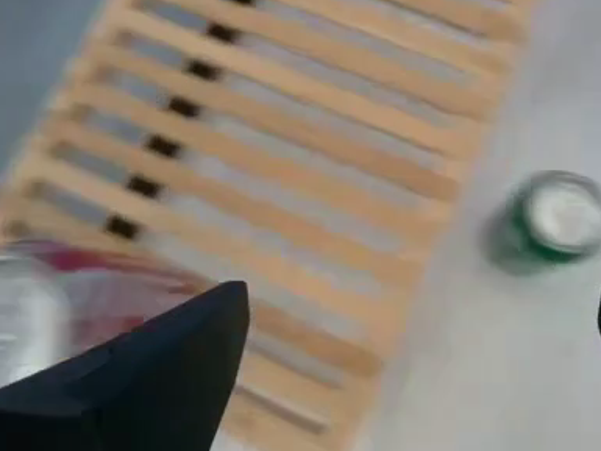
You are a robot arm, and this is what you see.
Is the spot at pixel (395, 28) less than 500 mm away from where the picture was taken? Answer: Yep.
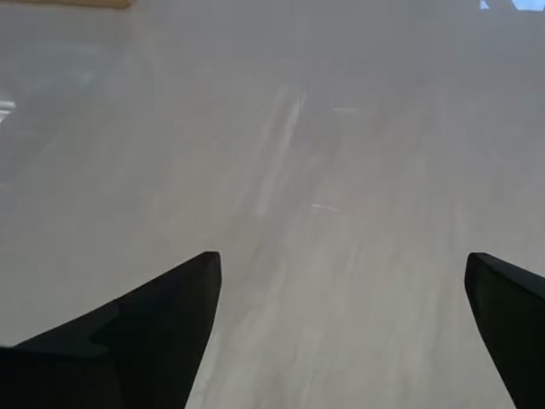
Is the spot at pixel (260, 324) less than 100 mm away from where the picture was taken? Answer: Nope.
